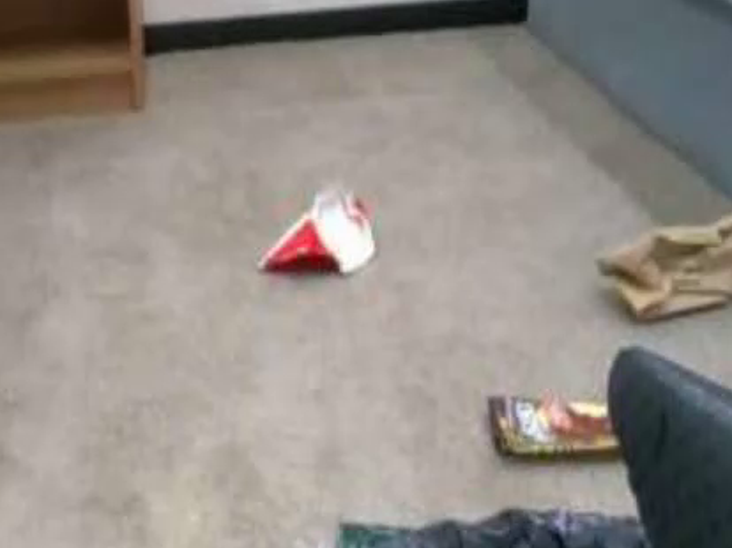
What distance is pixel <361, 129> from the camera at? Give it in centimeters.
146.2 centimeters
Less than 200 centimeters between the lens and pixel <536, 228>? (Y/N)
Y
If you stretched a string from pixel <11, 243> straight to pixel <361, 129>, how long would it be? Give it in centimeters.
60.0 centimeters
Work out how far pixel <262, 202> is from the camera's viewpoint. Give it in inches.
48.3 inches
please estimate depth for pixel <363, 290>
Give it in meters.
1.028 meters
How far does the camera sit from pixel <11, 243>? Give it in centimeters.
110.7 centimeters
